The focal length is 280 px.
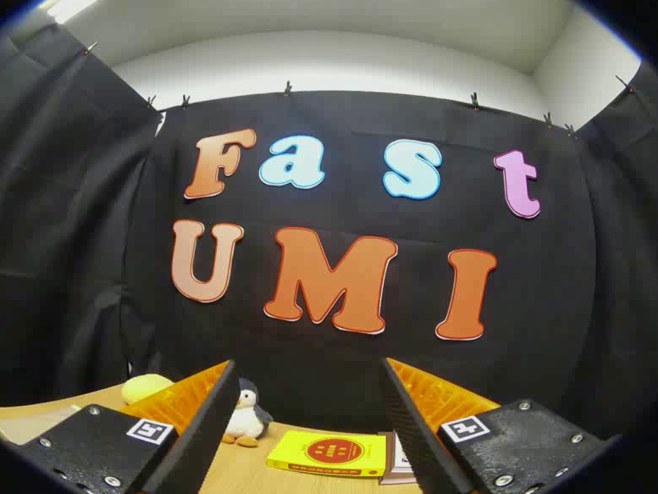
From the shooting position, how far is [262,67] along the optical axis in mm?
1051

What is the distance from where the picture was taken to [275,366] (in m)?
0.794

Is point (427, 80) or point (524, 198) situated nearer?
point (524, 198)

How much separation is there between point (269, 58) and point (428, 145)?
3.120 feet

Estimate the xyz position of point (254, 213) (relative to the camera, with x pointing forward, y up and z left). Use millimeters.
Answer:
(901, 128, 248)

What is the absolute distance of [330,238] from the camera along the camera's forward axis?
84.0 cm

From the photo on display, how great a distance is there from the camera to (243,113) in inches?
39.43

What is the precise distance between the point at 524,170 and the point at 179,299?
1.387 m

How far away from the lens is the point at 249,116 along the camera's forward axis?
3.256 feet

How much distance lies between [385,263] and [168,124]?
1.233 m

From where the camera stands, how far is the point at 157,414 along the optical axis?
73mm

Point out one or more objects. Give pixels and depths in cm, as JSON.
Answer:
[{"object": "yellow book", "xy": [327, 452], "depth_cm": 45.5}]

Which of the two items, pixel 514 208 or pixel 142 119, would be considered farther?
pixel 142 119

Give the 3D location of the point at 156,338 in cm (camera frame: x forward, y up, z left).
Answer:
(90.7, -42.5, 69.2)

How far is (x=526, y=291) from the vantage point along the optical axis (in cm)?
72.1

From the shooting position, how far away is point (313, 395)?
755mm

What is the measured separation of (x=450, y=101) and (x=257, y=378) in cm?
136.1
